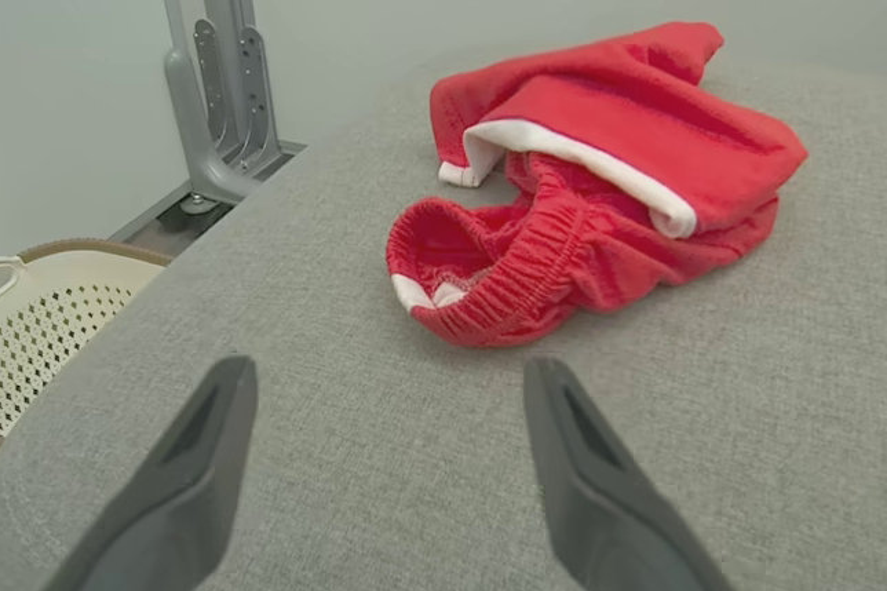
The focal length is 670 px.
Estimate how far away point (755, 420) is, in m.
0.205
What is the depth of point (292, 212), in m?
0.324
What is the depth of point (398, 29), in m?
0.838
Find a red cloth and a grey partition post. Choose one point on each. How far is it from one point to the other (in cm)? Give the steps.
Red cloth: pixel (648, 166), depth ≈ 23.5 cm
Grey partition post: pixel (219, 83), depth ≈ 94.7 cm
Offset across the image ≈ 43.6 cm
Depth offset = 94.7 - 23.5 = 71.2 cm
Total distance = sqrt(offset across the image^2 + depth offset^2) = sqrt(43.6^2 + 71.2^2) = 83.5 cm
